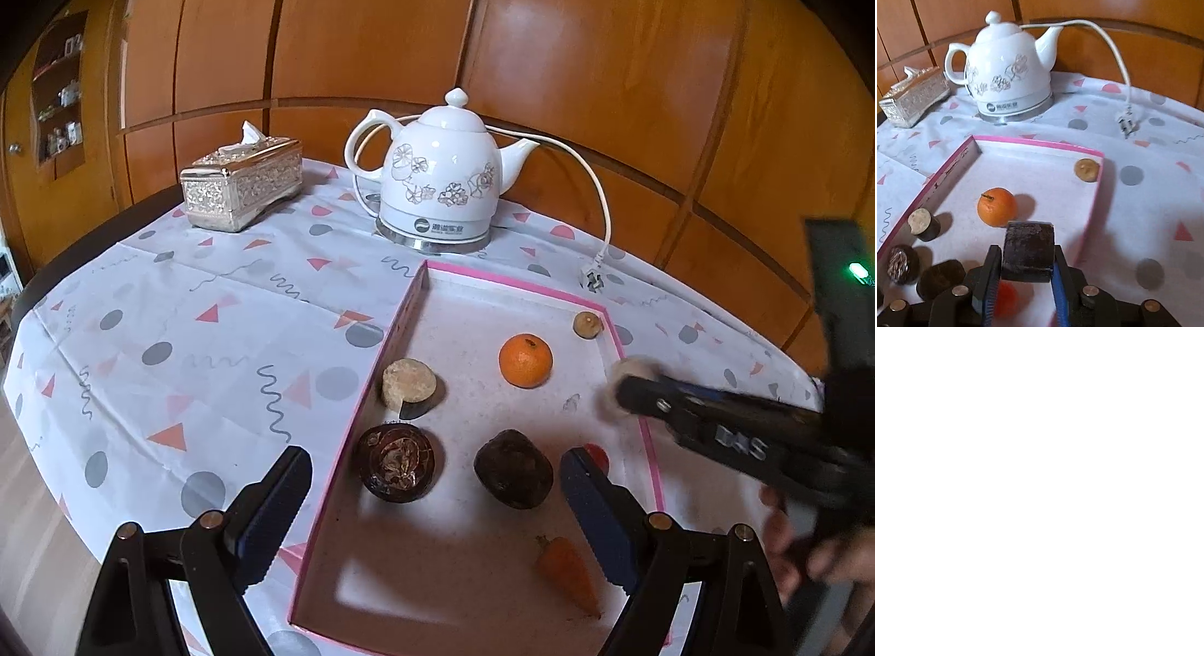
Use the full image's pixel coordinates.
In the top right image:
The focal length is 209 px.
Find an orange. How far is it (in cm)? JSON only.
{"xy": [996, 211], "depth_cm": 19.1}
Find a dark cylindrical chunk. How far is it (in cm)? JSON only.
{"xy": [1028, 252], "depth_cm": 10.6}
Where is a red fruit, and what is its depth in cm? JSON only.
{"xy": [1007, 296], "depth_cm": 14.6}
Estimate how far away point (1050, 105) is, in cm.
36.4
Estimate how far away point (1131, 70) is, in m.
0.302
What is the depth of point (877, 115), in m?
0.625
